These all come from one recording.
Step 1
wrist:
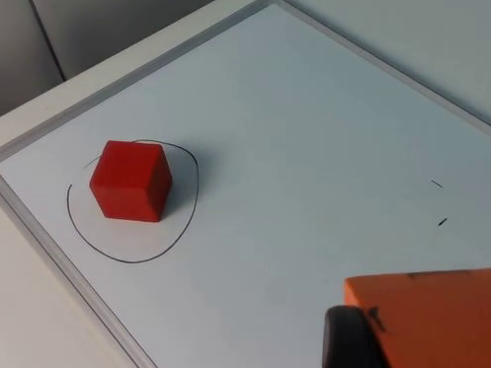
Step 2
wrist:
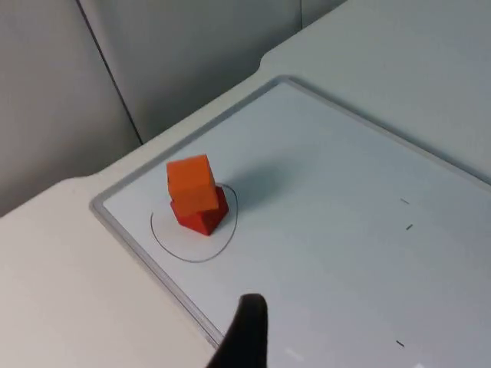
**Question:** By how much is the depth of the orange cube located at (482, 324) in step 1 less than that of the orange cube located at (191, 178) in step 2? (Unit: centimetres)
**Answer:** 42.8

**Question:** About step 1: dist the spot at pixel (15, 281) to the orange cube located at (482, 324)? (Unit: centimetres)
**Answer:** 47.2

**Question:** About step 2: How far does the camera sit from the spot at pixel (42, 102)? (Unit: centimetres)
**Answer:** 68.5

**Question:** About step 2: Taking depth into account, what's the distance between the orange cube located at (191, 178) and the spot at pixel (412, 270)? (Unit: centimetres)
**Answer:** 27.2

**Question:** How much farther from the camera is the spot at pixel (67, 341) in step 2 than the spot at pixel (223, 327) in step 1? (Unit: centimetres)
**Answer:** 7.5

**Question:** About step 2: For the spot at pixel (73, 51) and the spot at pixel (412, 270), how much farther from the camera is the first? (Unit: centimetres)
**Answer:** 13.4

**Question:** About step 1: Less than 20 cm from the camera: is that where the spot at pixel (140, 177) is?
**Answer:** Nope.

